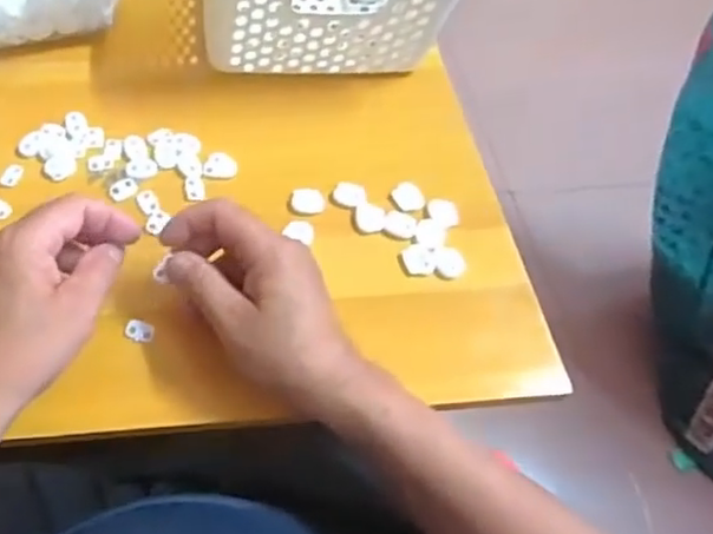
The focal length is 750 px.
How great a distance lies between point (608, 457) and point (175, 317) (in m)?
0.760

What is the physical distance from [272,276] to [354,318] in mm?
105

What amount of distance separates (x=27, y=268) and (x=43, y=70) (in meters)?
0.257

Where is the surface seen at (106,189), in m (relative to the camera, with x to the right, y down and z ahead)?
(-0.177, -0.055, 0.502)

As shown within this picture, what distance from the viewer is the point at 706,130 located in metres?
0.883

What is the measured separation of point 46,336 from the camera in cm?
35.2

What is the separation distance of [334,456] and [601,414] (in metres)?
0.671

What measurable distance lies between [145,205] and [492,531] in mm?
286

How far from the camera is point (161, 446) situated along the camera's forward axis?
0.471 meters

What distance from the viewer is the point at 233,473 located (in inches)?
18.95

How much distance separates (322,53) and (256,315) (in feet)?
0.812

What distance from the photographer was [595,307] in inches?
42.02

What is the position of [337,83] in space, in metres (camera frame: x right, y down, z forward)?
(-0.019, -0.148, 0.598)

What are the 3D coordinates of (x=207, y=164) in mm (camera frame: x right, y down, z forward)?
(-110, -75, 528)

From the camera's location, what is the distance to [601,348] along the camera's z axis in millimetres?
1079

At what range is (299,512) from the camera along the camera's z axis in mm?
485

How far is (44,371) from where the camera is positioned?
1.161ft

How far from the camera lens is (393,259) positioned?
525 mm
